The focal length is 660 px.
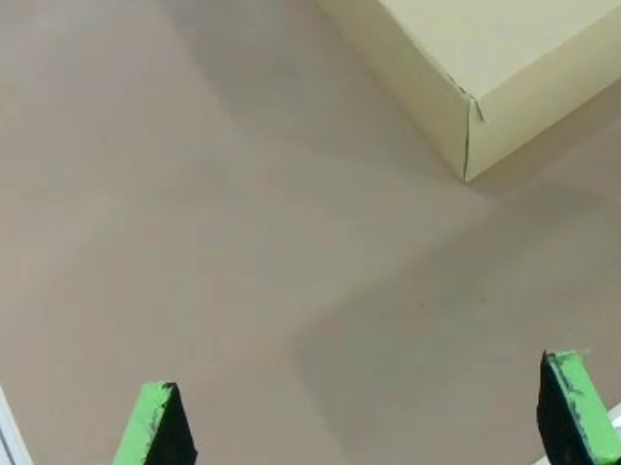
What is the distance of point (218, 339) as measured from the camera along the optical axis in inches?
17.58

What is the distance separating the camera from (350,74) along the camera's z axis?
0.49 meters

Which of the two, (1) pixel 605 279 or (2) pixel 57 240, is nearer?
(1) pixel 605 279

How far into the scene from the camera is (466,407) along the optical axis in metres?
0.40

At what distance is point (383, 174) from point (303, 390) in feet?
0.52

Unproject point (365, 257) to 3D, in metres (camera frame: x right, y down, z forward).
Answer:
(0.037, 0.017, 0.444)

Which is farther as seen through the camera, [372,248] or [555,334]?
[372,248]

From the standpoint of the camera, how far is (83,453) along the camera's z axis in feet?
1.45

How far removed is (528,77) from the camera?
0.34 meters

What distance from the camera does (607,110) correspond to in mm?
440

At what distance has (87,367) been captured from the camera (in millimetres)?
460

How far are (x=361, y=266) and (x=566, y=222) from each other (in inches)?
5.59

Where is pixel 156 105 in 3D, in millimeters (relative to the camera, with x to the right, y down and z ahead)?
(-124, -100, 515)

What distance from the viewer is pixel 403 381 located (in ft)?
1.36

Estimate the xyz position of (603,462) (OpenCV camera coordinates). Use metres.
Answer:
(0.048, 0.039, 0.098)

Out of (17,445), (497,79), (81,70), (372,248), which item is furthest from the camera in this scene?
(17,445)

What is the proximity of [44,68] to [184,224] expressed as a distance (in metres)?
0.22

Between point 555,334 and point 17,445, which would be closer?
point 555,334

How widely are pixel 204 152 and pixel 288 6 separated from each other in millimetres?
141

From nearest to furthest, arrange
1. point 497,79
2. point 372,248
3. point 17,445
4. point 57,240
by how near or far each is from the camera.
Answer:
point 497,79 < point 372,248 < point 57,240 < point 17,445

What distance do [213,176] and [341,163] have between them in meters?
0.10

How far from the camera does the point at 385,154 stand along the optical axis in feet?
1.52

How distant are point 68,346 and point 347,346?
207 mm
